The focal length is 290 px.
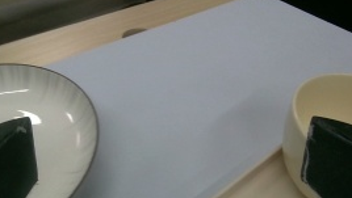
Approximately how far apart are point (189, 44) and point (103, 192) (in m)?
0.23

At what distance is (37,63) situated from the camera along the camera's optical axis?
1.105 ft

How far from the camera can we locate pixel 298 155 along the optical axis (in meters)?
0.21

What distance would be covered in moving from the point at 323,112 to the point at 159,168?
14.7cm

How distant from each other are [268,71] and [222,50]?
61 mm

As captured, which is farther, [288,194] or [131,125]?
[131,125]

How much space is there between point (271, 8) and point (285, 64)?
158 mm

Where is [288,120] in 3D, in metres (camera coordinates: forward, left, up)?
(0.220, -0.081, -0.016)

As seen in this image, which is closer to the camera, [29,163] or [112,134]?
[29,163]

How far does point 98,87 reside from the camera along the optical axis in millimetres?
290

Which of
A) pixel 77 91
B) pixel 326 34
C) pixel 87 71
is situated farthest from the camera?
pixel 326 34

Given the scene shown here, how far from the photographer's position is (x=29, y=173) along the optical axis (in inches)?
3.15

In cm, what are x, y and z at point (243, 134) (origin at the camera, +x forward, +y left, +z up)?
(27.3, -6.1, -3.3)

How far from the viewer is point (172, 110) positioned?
0.923ft

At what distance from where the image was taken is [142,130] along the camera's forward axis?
0.842ft

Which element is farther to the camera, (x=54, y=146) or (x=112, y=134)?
(x=112, y=134)

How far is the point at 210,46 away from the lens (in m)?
0.38

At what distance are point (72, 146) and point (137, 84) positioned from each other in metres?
0.11

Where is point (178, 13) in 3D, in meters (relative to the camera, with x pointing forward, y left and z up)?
(0.478, -0.002, 0.140)

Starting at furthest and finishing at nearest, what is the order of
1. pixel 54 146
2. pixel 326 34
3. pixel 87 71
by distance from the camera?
pixel 326 34 → pixel 87 71 → pixel 54 146

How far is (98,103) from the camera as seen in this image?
273 mm

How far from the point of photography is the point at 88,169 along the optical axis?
7.18 inches

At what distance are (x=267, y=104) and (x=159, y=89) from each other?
0.371 ft
